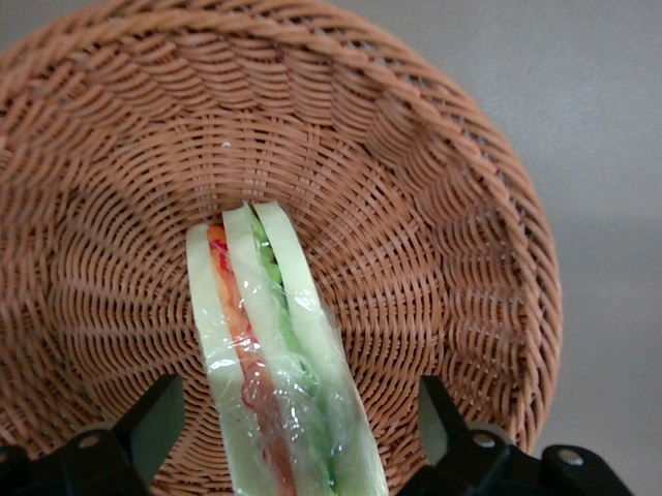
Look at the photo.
Which has the larger depth value, pixel (288, 279) or pixel (240, 120)?
pixel (240, 120)
The sandwich near (271, 362) — depth, in meters? Just the number.
0.144
Distance of pixel (432, 243) from the lens, in meters? Just the number.
0.199
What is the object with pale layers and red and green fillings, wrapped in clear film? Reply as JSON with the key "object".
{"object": "sandwich"}
Can you tell how far the basket near (435, 206) is from the camera, in meters? Just the number.
0.185
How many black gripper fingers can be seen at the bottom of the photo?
Two fingers
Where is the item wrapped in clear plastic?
It is in the round wicker basket.
